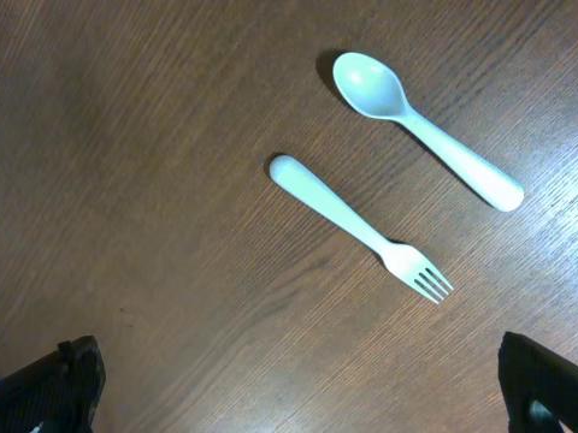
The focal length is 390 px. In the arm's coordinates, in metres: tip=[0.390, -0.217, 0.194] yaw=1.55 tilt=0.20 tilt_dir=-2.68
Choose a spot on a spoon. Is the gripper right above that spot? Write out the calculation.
Spoon: pixel (367, 82)
Where the gripper would land: (317, 197)
Offset right in the image ≈ 0.031 m
Offset up in the image ≈ 0.080 m
Image right, in the arm's axes = (cos(yaw), sin(yaw)) = (cos(1.55), sin(1.55)) = (0.021, 1.000)
Image up, in the arm's axes = (-sin(yaw), cos(yaw)) = (-1.000, 0.021)
Move = offset right × image right + offset up × image up = 0.031 × (0.021, 1.000) + 0.080 × (-1.000, 0.021) = (-0.079, 0.033) m
Target = tip + move = (0.390, -0.217) + (-0.079, 0.033) = (0.311, -0.184) m
Length of the move = √((-0.079)² + 0.033²) = 0.086 m
Lined up (within 0.02 m)? 0.086 ≥ 0.02, so no
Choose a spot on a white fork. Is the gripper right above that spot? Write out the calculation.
White fork: pixel (405, 260)
Where the gripper would land: (317, 197)
Offset right in the image ≈ 0.066 m
Offset up in the image ≈ -0.047 m
Image right, in the arm's axes = (cos(yaw), sin(yaw)) = (cos(1.55), sin(1.55)) = (0.021, 1.000)
Image up, in the arm's axes = (-sin(yaw), cos(yaw)) = (-1.000, 0.021)
Move = offset right × image right + offset up × image up = 0.066 × (0.021, 1.000) + (-0.047) × (-1.000, 0.021) = (0.048, 0.065) m
Target = tip + move = (0.390, -0.217) + (0.048, 0.065) = (0.438, -0.152) m
Length of the move = √(0.048² + 0.065²) = 0.081 m
Lined up (within 0.02 m)? 0.081 ≥ 0.02, so no
